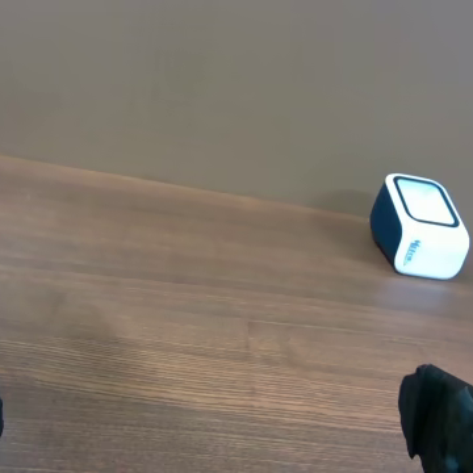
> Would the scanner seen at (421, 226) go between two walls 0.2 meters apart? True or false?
true
